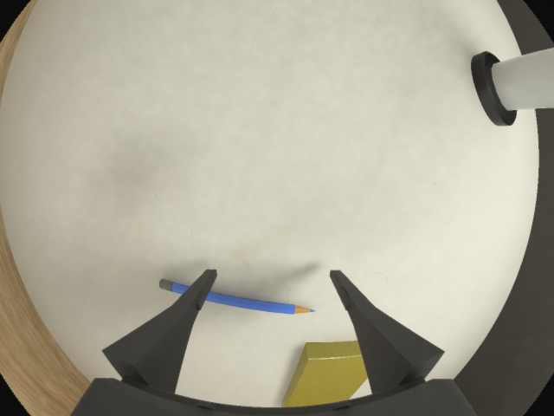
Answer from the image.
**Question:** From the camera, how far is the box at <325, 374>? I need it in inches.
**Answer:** 6.1 inches

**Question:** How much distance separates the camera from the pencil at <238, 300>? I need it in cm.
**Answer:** 14.8 centimeters

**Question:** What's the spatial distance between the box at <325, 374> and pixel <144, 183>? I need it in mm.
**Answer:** 249 millimeters

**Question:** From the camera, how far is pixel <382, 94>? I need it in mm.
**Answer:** 118 millimeters

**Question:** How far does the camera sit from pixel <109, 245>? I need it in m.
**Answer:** 0.145 meters

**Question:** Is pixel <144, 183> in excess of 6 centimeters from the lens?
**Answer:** yes

